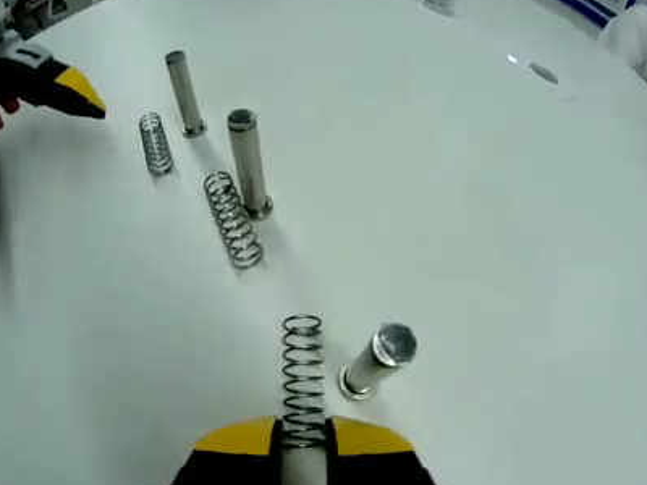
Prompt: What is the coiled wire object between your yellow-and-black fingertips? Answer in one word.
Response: Spring

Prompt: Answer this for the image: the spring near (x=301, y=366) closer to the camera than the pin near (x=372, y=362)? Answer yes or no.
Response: No.

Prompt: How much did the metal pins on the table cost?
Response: I can't tell their price from the photo.

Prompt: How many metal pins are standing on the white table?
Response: There are three metal pins standing on the table.

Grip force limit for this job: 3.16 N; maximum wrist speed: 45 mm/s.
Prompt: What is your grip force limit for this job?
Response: 3.16 N

